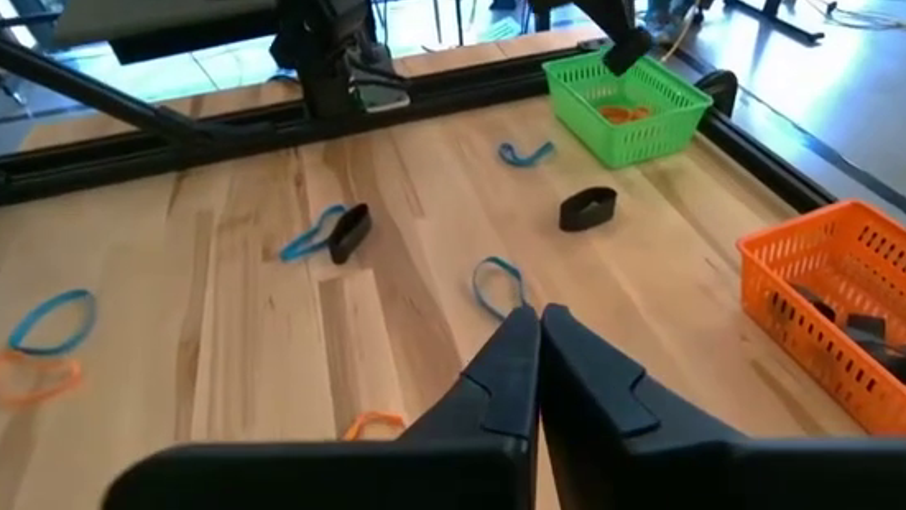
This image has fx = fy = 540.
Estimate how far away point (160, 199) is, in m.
0.522
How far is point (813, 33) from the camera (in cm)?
265.6
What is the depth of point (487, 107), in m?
0.627
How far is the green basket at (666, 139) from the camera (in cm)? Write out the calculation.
Actual size ≈ 13.5 cm
Edges: (561, 120), (694, 87)
Size in the image = √((694 − 561)² + (120 − 87)²) = 137 px
Depth = focal length × actual size / size in the image = 540 × 13.5 / 137 = 53.2 cm
